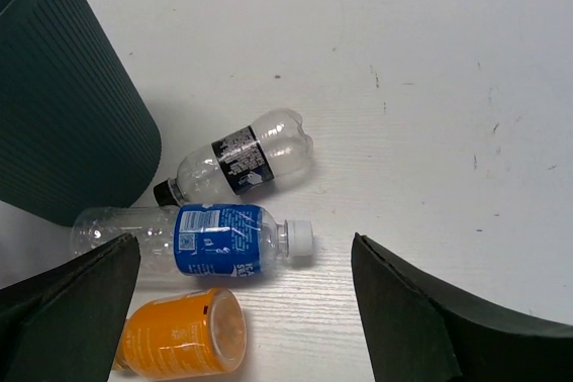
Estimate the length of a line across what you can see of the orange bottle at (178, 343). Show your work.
Actual size ≈ 5.8 cm
Endpoints: (173, 298), (183, 377)
Size in the image = √((183 - 173)² + (377 - 298)²) = 80 px
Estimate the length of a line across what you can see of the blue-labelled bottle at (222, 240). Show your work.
Actual size ≈ 20.9 cm
Endpoints: (71, 240), (312, 240)
Size in the image = 312 - 71 = 241 px
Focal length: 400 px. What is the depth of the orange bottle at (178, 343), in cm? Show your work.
Depth = focal length · actual size / size in the image = 400 · 5.8 / 80 = 29.0 cm
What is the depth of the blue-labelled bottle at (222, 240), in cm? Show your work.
Depth = focal length · actual size / size in the image = 400 · 20.9 / 241 = 34.7 cm
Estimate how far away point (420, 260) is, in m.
0.342
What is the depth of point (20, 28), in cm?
22.8
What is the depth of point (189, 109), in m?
0.463
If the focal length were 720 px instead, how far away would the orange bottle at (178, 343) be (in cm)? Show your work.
Depth = focal length · actual size / size in the image = 720 · 5.8 / 80 = 52.2 cm
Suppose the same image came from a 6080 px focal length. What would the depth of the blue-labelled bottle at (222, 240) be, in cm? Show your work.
Depth = focal length · actual size / size in the image = 6080 · 20.9 / 241 = 527.3 cm
